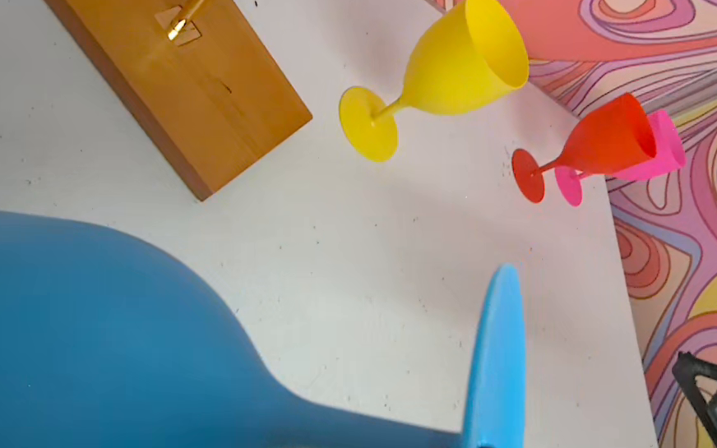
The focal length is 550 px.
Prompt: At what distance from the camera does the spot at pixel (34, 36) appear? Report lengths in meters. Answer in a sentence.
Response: The spot at pixel (34, 36) appears at a camera distance of 0.375 meters.

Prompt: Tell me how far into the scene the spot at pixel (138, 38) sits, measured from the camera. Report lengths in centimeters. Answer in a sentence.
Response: Seen from the camera, the spot at pixel (138, 38) lies at a depth of 39.6 centimeters.

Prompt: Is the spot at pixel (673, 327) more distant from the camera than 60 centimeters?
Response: yep

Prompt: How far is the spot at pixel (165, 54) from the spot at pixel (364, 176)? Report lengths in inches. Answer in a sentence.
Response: The 3D distance between the spot at pixel (165, 54) and the spot at pixel (364, 176) comes to 7.9 inches.

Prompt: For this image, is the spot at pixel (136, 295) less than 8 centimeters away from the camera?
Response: nope

